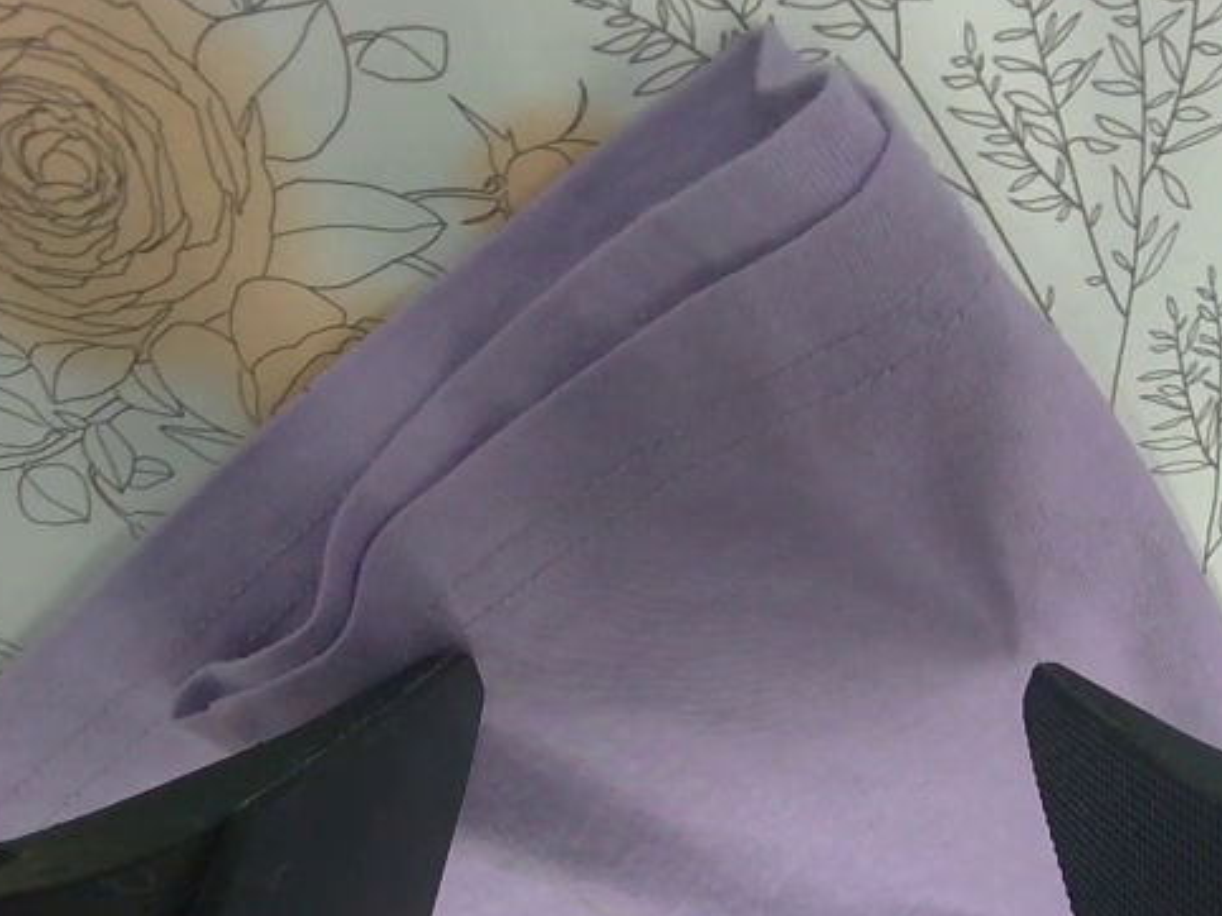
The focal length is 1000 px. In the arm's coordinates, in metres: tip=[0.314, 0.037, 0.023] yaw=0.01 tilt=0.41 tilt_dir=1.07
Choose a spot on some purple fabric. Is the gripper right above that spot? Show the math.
Purple fabric: pixel (729, 456)
Where the gripper would land: (735, 663)
Offset right in the picture ~ -0.001 m
Offset up in the picture ~ 0.035 m
Picture right, in the arm's axes = (cos(yaw), sin(yaw)) = (cos(0.01), sin(0.01)) = (1.000, 0.010)
Picture up, in the arm's axes = (-sin(yaw), cos(yaw)) = (-0.010, 1.000)
Move = offset right * picture right + offset up * picture up = -0.001 * (1.000, 0.010) + 0.035 * (-0.010, 1.000) = (-0.001, 0.035) m
New position = tip + move = (0.314, 0.037) + (-0.001, 0.035) = (0.313, 0.072) m
Distance to move = sqrt((-0.001)**2 + 0.035**2) = 0.035 m
Lined up (within 0.02 m)? 0.035 >= 0.02, so no
